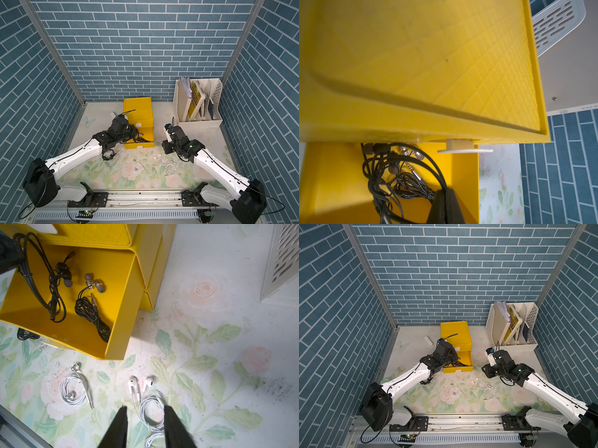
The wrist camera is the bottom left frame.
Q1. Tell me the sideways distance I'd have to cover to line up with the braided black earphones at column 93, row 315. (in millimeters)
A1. 78 mm left

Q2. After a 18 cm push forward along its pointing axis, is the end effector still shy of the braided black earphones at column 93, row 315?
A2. no

